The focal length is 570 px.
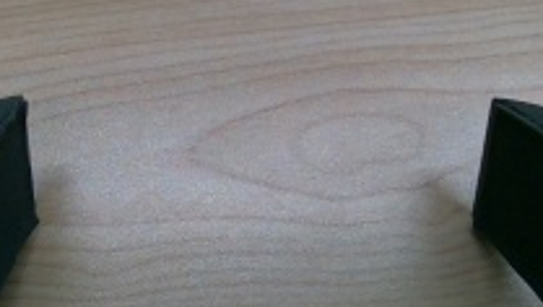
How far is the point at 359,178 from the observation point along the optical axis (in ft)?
0.361

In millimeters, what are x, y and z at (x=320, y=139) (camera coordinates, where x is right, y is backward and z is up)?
(9, -112, 3)

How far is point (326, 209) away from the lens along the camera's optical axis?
0.350 feet

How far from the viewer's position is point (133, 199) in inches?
4.08

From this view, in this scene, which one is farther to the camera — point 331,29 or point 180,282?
point 331,29

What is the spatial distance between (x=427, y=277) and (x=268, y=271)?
0.028 meters

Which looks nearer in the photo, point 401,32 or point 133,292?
point 133,292

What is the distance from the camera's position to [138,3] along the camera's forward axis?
0.120 m

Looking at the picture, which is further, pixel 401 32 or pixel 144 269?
pixel 401 32

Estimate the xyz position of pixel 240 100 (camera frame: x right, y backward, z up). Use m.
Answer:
(-0.007, -0.114, 0.011)

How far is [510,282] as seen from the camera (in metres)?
0.105

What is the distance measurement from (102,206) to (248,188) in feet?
0.089

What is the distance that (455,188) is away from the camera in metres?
0.111

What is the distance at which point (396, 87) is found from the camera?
0.118 m

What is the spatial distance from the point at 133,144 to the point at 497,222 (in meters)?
0.064

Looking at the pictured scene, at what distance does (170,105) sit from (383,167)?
43 mm

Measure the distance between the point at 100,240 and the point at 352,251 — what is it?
45mm

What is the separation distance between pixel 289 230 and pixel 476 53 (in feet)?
0.185

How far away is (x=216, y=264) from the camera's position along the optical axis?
0.331 feet

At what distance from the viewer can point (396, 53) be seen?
4.79 inches

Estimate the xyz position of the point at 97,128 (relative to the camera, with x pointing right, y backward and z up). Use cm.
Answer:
(-3.4, -10.8, 0.5)
